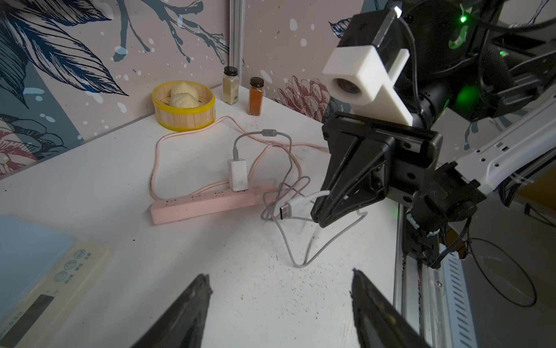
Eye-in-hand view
1. If air were blown at the pink power strip from the photo's middle outward, which way would the pink power strip be pushed, left or right?
Left
2. In a per-half count of items, which half's total, left or right, does the scale near (x=51, y=265) add to?
Left
3. Would someone who claims the pink power strip lies left of the image centre be mistaken?
No
4. The scale near (x=51, y=265) lands on which side, right or left, if the image is flipped side-to-side?
Right
5. As the camera sees it, are both 'the gripper isn't right of the white charger cube near (x=236, y=166)' and 'the white charger cube near (x=236, y=166) isn't left of the gripper' true?
No
